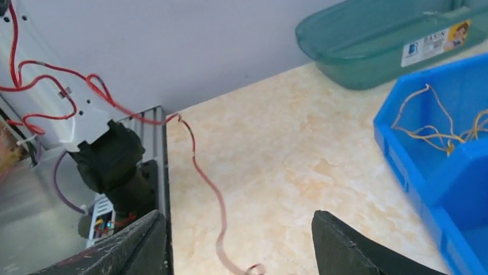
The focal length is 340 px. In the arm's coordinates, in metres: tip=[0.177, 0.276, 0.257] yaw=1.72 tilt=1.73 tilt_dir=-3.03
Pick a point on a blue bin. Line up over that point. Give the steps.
Blue bin: at (481, 192)
Going straight down, the gripper lands: below the picture
Error right in the picture ≈ 0.198 m
Error up in the picture ≈ 0.142 m
Picture right, in the arm's axes = (cos(yaw), sin(yaw)) = (cos(1.72), sin(1.72)) = (-0.149, 0.989)
Picture up, in the arm's axes = (-sin(yaw), cos(yaw)) = (-0.989, -0.149)
Move = error right × picture right + error up × picture up = 0.198 × (-0.149, 0.989) + 0.142 × (-0.989, -0.149) = (-0.170, 0.175) m
New position = tip + move = (0.177, 0.276) + (-0.170, 0.175) = (0.007, 0.451) m
Length of the move = √((-0.170)² + 0.175²) = 0.244 m
Lined up already (within 0.02 m)? 0.244 ≥ 0.02, so no
